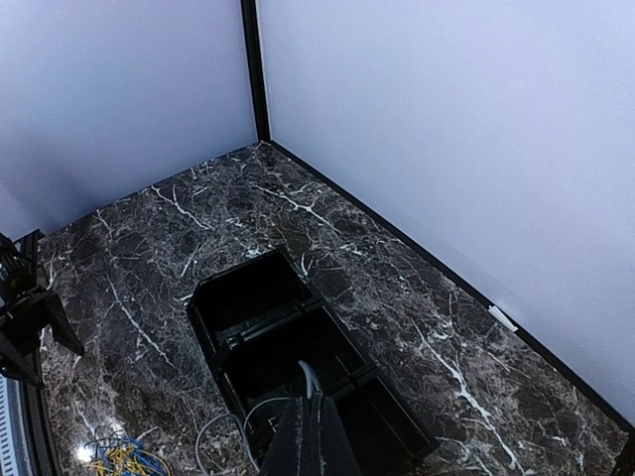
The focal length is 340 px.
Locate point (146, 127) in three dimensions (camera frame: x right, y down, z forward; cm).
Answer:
(-42.3, -29.1, 79.0)

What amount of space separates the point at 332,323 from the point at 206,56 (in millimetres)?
746

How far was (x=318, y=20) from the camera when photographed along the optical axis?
591 mm

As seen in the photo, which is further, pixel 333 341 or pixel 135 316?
pixel 135 316

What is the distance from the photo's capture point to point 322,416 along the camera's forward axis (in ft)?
0.26

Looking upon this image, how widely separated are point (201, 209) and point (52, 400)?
0.50 meters

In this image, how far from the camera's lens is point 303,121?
0.81 m

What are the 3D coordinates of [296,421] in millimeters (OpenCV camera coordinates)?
(-3, 46, 77)

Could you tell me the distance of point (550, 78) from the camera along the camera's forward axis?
0.30 metres

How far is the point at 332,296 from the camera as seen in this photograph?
0.55 metres

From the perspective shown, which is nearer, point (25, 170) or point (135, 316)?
point (135, 316)

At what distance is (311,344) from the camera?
0.48 m

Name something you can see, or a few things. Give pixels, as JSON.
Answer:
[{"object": "cable", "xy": [311, 378]}]

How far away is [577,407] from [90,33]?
46.18 inches

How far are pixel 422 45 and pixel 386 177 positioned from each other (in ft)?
0.90

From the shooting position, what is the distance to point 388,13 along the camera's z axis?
1.491ft

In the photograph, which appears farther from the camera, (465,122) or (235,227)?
(235,227)

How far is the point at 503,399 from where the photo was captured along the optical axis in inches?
15.48
